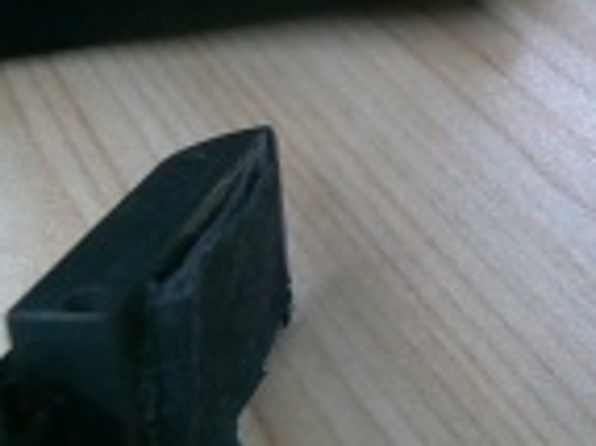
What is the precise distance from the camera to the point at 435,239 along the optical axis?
108 mm

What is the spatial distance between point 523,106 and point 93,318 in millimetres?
68

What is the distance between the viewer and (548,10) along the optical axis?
0.387 feet

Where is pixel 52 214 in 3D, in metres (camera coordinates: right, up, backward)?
(-0.029, 0.002, -0.121)

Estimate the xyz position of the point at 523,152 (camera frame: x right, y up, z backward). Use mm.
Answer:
(28, 9, -110)

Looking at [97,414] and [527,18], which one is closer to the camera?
[97,414]

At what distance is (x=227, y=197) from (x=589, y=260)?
4.7cm

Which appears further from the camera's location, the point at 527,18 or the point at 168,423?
the point at 527,18

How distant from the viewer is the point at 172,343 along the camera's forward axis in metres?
0.067

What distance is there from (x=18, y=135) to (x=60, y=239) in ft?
0.055

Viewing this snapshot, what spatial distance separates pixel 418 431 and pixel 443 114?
39 mm

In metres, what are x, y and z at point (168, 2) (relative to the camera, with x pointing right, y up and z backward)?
(-0.017, 0.030, -0.127)

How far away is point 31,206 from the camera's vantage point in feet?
0.400

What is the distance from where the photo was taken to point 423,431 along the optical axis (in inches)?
3.95

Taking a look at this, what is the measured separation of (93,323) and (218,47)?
0.071m

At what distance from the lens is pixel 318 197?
114 mm

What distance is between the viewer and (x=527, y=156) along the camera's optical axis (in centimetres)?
11.0

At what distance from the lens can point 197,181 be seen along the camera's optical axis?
79 mm

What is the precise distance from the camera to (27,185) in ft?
0.404
